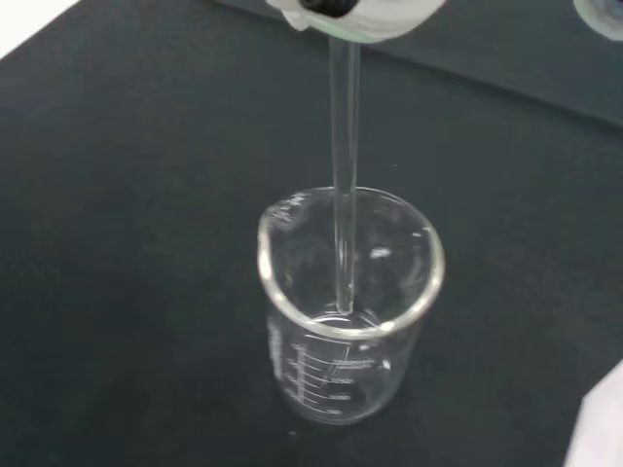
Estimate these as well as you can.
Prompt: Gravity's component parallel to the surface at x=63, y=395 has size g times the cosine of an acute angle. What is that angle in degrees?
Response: 90 degrees

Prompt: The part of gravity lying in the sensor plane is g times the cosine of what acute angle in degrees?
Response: 53 degrees

